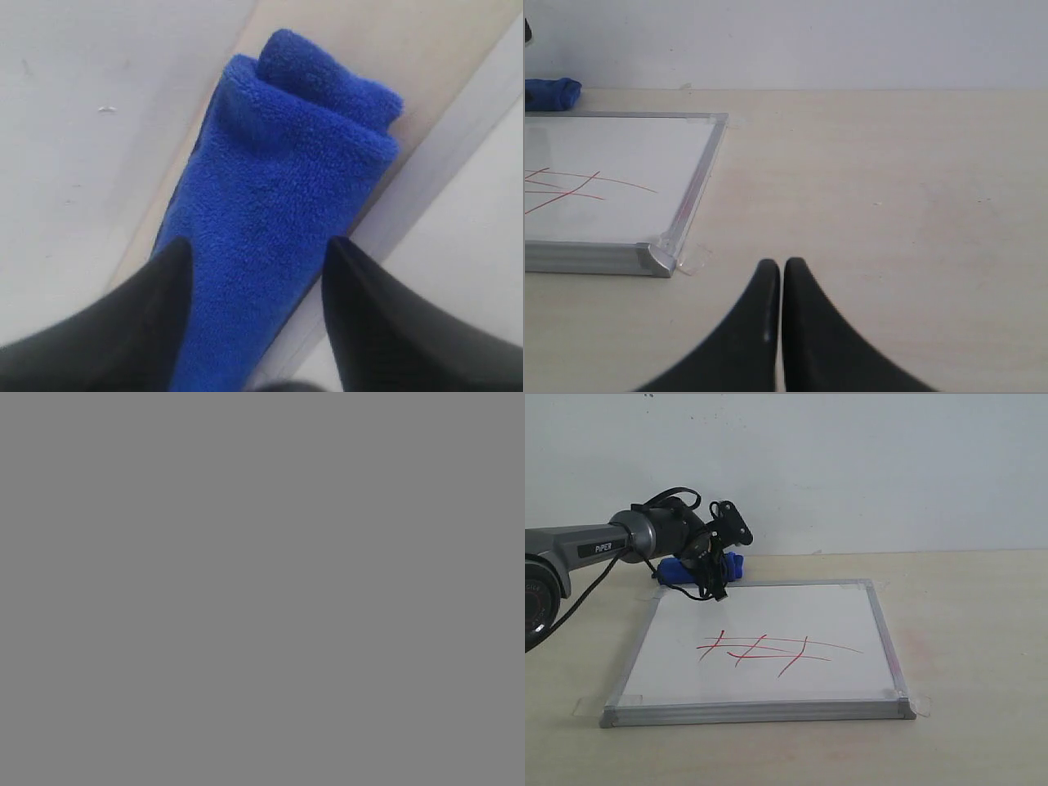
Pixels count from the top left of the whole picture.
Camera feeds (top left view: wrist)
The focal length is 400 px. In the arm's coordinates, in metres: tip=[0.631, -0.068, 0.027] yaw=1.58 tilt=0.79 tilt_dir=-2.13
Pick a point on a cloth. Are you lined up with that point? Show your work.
Cloth: at (286, 163)
Where the gripper would land, going straight down: (350, 262)
Offset right in the picture ~ -0.007 m
Offset up in the picture ~ 0.038 m
Picture right, in the arm's axes = (cos(yaw), sin(yaw)) = (cos(1.58), sin(1.58)) = (-0.009, 1.000)
Picture up, in the arm's axes = (-sin(yaw), cos(yaw)) = (-1.000, -0.009)
Move = offset right * picture right + offset up * picture up = -0.007 * (-0.009, 1.000) + 0.038 * (-1.000, -0.009) = (-0.038, -0.007) m
Target = tip + move = (0.631, -0.068) + (-0.038, -0.007) = (0.593, -0.075) m
Distance to move = sqrt((-0.038)**2 + (-0.007)**2) = 0.039 m
Lined up (within 0.02 m)? 0.039 >= 0.02, so no
